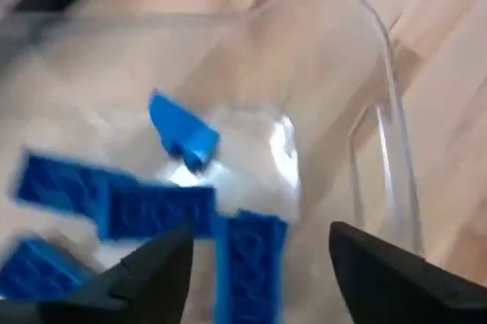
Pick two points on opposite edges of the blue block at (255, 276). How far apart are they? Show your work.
Real size ~ 3.4 cm
Endpoints: (217, 276), (280, 276)
Size in pixels = 280 - 217 = 63 px
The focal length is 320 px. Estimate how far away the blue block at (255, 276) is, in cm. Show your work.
Distance from the camera = focal length * real size / size in pixels = 320 * 3.4 / 63 = 17.3 cm
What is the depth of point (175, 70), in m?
0.226
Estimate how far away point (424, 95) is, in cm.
23.9
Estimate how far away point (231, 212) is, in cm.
21.6
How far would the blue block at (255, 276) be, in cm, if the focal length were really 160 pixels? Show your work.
Distance from the camera = focal length * real size / size in pixels = 160 * 3.4 / 63 = 8.6 cm
